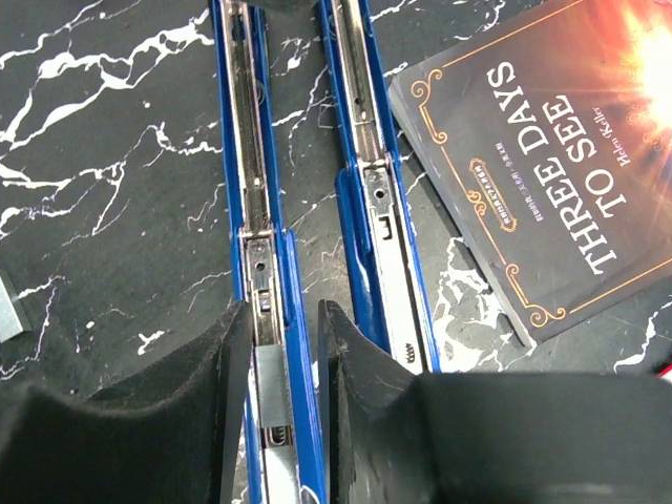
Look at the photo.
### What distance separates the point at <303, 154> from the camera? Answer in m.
about 0.24 m

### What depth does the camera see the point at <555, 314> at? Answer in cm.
about 22 cm

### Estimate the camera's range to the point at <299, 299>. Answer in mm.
about 217 mm

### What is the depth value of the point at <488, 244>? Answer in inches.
about 9 in

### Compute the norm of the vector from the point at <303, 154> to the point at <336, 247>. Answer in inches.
about 2 in

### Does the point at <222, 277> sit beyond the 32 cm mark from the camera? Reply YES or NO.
NO

